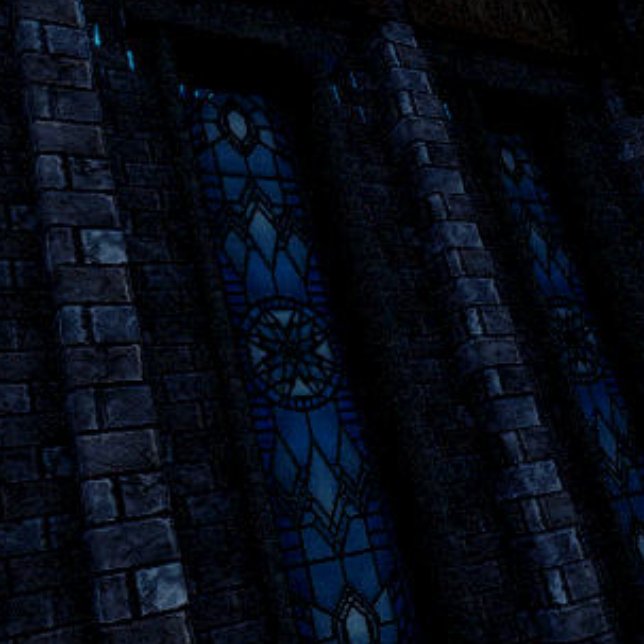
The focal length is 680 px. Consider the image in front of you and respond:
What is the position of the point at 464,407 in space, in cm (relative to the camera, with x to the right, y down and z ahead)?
(104, 66, 523)

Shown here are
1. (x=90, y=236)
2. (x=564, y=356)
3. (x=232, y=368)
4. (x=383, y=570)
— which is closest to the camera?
(x=90, y=236)

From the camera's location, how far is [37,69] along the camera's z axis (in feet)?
13.6

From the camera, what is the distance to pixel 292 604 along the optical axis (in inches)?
162

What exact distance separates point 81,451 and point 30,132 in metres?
2.01

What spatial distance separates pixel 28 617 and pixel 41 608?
7 cm

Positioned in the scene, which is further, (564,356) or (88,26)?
(564,356)

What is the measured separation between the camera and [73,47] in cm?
437

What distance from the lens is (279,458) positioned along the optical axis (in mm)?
4496

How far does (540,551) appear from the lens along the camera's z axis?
4.71 m

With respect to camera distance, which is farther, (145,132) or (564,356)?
(564,356)

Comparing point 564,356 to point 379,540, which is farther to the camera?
point 564,356

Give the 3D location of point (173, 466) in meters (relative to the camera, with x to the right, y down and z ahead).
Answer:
(-0.88, 0.85, 3.84)

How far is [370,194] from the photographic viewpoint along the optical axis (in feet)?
18.5

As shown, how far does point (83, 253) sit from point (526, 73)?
18.0ft

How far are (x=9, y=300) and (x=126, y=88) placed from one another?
6.17ft

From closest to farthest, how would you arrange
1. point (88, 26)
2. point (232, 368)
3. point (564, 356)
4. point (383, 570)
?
point (232, 368), point (383, 570), point (88, 26), point (564, 356)

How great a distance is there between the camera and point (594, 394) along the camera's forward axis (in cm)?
645

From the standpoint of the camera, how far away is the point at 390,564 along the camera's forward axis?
460 centimetres

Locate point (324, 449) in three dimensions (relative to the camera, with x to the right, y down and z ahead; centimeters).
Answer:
(0, 90, 471)

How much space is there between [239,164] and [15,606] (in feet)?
11.7

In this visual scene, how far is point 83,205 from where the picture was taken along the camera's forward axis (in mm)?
3938

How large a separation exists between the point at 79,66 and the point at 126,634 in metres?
3.41
